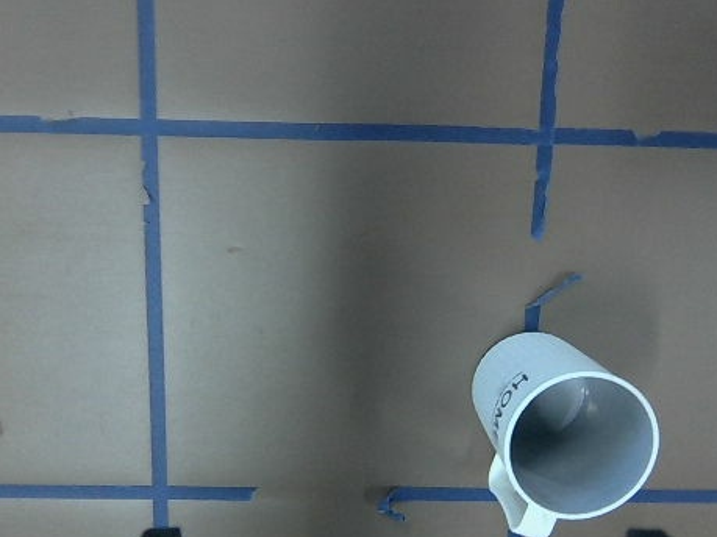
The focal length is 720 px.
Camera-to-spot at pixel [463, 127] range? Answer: Roughly 17.6 inches.
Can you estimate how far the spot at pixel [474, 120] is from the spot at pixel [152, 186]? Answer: Roughly 7.9 inches.
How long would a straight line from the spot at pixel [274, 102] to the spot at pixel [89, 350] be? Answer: Roughly 7.7 inches.
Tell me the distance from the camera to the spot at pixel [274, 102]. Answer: Roughly 17.2 inches.
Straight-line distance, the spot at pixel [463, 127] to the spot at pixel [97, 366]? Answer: Roughly 10.8 inches.
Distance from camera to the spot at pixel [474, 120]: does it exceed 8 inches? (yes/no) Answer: Yes.
